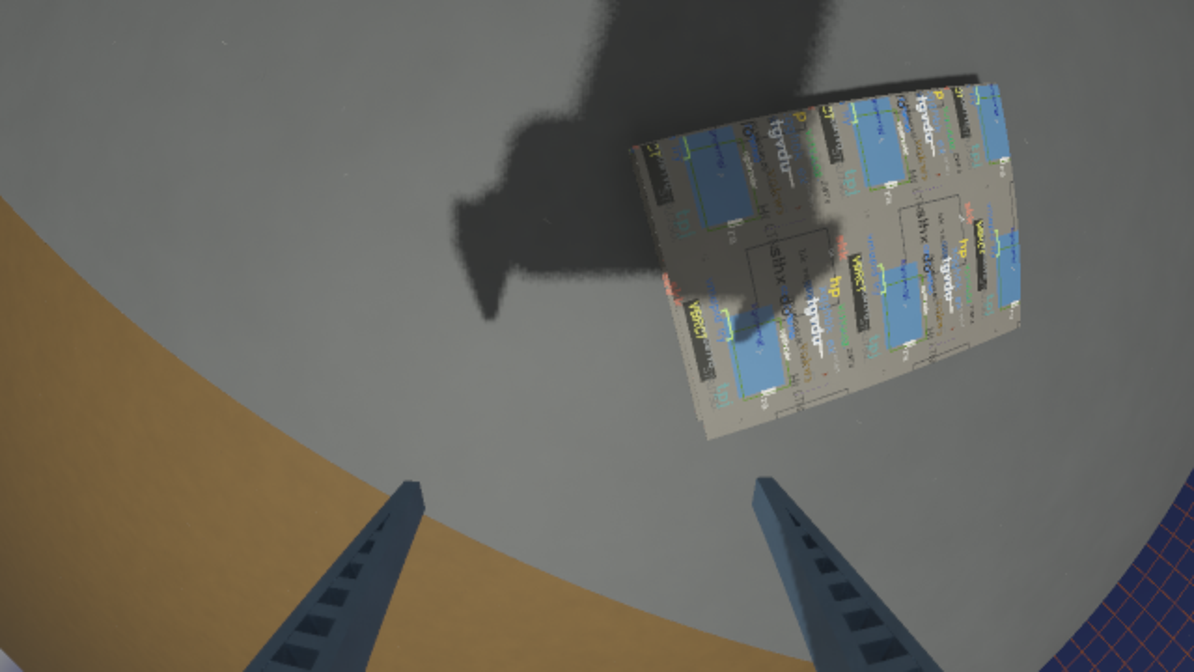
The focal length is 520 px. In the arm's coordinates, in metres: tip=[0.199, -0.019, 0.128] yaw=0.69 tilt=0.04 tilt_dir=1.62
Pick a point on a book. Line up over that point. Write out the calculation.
Book: at (833, 247)
Spot straight below the gripper: (582, 376)
Error right in the picture ≈ 0.097 m
Error up in the picture ≈ 0.058 m
Picture right, in the arm's axes = (cos(yaw), sin(yaw)) = (cos(0.69), sin(0.69)) = (0.771, 0.637)
Picture up, in the arm's axes = (-sin(yaw), cos(yaw)) = (-0.637, 0.771)
Move = error right * picture right + error up * picture up = 0.097 * (0.771, 0.637) + 0.058 * (-0.637, 0.771) = (0.038, 0.107) m
Target = tip + move = (0.199, -0.019) + (0.038, 0.107) = (0.237, 0.088) m
Distance to move = sqrt(0.038^2 + 0.107^2) = 0.114 m
Lined up before the move (within 0.02 m)? 0.114 >= 0.02, so no
